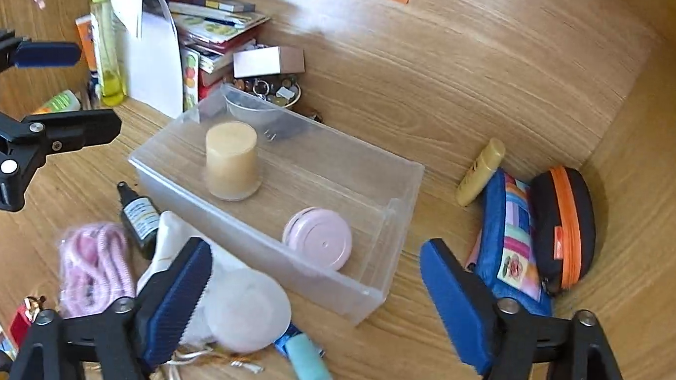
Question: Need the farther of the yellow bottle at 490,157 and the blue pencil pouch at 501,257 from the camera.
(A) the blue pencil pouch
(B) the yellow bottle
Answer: B

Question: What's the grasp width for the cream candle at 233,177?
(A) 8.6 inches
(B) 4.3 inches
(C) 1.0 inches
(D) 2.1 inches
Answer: D

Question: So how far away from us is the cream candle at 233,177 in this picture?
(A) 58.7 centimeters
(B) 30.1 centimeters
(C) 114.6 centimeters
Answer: B

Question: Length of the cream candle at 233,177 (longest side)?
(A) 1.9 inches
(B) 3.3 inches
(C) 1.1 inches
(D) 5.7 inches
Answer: B

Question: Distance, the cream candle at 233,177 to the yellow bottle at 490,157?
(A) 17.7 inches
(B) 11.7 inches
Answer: B

